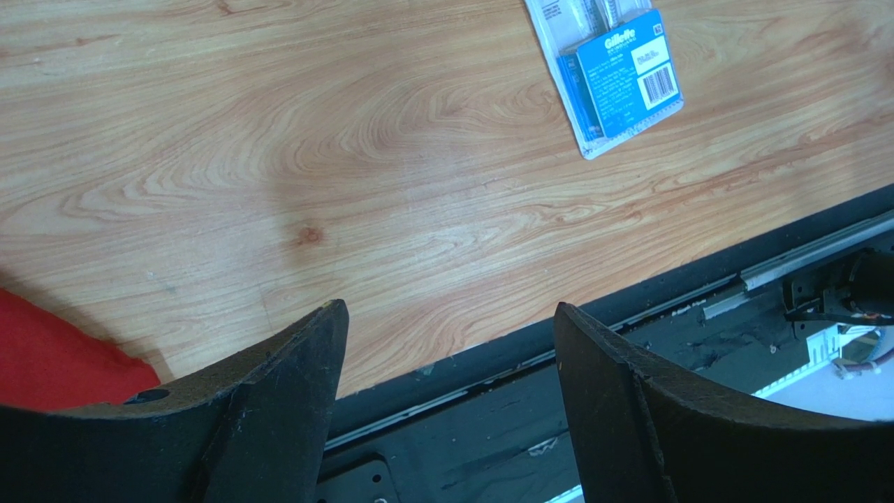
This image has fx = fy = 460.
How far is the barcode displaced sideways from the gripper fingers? right by 0.153 meters
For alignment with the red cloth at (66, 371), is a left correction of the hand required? yep
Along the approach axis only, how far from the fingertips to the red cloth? 0.023 meters
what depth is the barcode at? 0.342 meters
